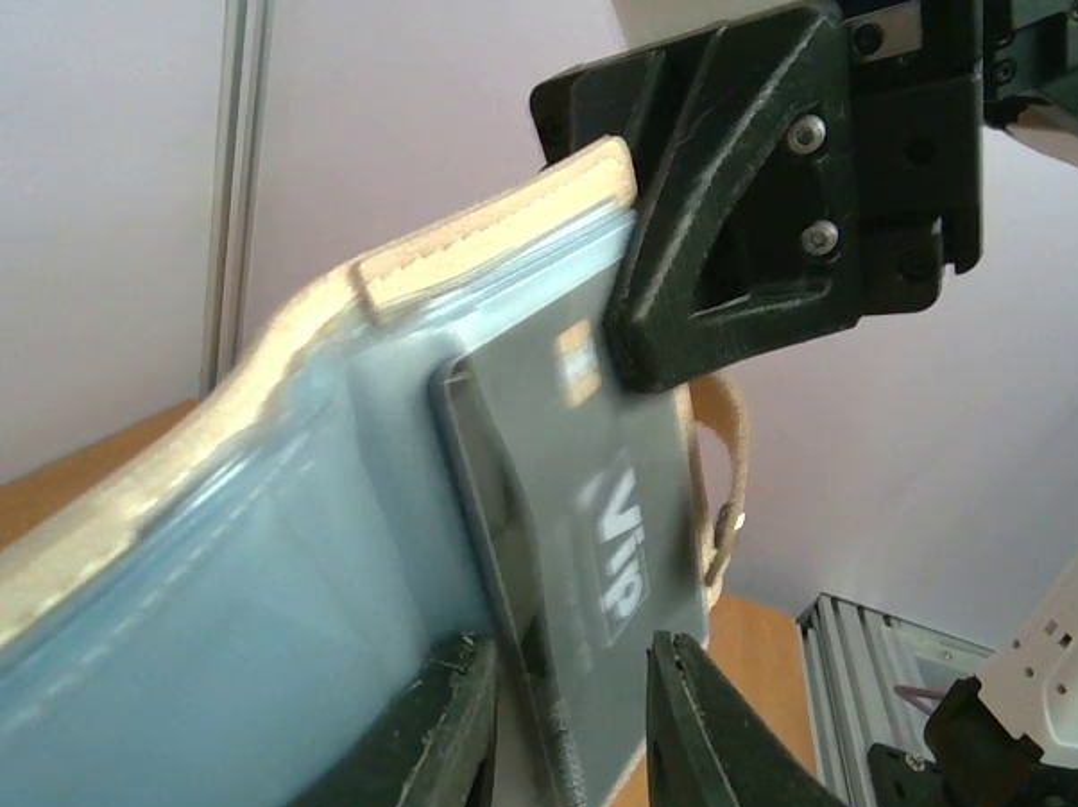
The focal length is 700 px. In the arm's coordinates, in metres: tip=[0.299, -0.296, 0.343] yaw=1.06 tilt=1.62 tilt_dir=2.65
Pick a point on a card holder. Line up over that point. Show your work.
Card holder: at (253, 609)
Going straight down, the gripper lands at: (557, 717)
Error right in the picture ≈ -0.036 m
Error up in the picture ≈ -0.022 m (as if seen from straight overhead; perspective puts the point's pixel above the landing spot)
Picture right, in the arm's axes = (cos(yaw), sin(yaw)) = (cos(1.06), sin(1.06)) = (0.489, 0.872)
Picture up, in the arm's axes = (-sin(yaw), cos(yaw)) = (-0.872, 0.489)
Move = error right × picture right + error up × picture up = -0.036 × (0.489, 0.872) + (-0.022) × (-0.872, 0.489) = (0.002, -0.042) m
Target = tip + move = (0.299, -0.296) + (0.002, -0.042) = (0.301, -0.338) m
Distance to move = √(0.002² + (-0.042)²) = 0.042 m
Lined up before the move (within 0.02 m)? 0.042 ≥ 0.02, so no
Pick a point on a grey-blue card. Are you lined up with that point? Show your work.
Grey-blue card: at (600, 539)
Going straight down, the gripper lands at: (557, 717)
Error right in the picture ≈ 0.001 m
Error up in the picture ≈ 0.017 m
Picture right, in the arm's axes = (cos(yaw), sin(yaw)) = (cos(1.06), sin(1.06)) = (0.489, 0.872)
Picture up, in the arm's axes = (-sin(yaw), cos(yaw)) = (-0.872, 0.489)
Move = error right × picture right + error up × picture up = 0.001 × (0.489, 0.872) + 0.017 × (-0.872, 0.489) = (-0.014, 0.009) m
Target = tip + move = (0.299, -0.296) + (-0.014, 0.009) = (0.285, -0.287) m
Distance to move = √((-0.014)² + 0.009²) = 0.017 m
Lined up (within 0.02 m)? 0.017 < 0.02, so yes
